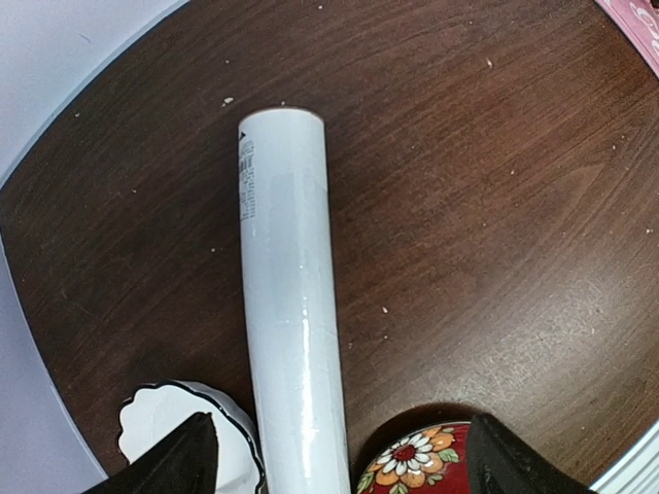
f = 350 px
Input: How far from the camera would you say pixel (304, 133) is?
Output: 226 mm
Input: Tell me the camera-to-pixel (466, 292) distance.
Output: 265 mm
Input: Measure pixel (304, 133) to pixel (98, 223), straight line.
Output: 243 mm
